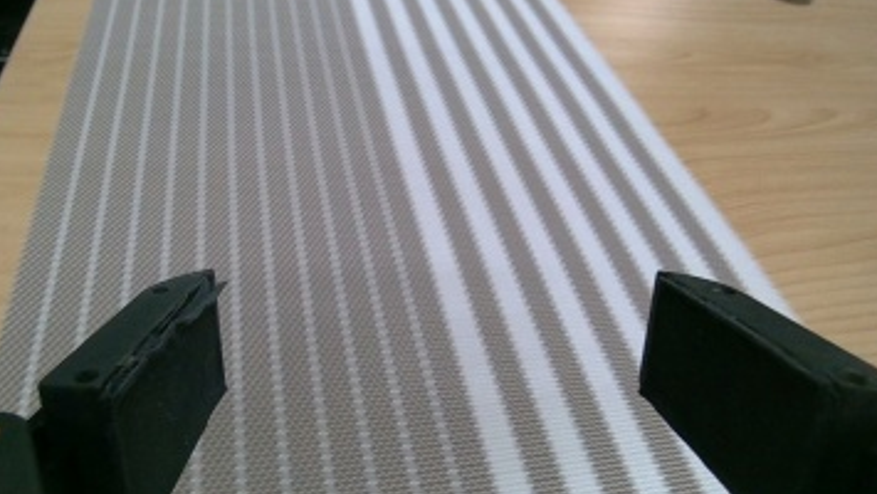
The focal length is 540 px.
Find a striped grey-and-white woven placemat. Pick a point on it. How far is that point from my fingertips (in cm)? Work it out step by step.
Where the fingertips would meet: pixel (431, 305), depth: about 11.4 cm
Striped grey-and-white woven placemat: pixel (364, 139), depth: about 25.8 cm
Ahead = object depth - fingertip depth = 25.8 - 11.4 = 14.4 cm
Right of the fingertips: about -2.0 cm
Down from the fingertips: about -7.0 cm
Straight-line distance = sqrt(ahead^2 + right^2 + down^2) = sqrt(14.4^2 + (-2.0)^2 + (-7.0)^2) = 16.1 cm
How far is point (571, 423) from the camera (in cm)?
18.1
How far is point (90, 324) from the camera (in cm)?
18.1
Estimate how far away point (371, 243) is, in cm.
21.9
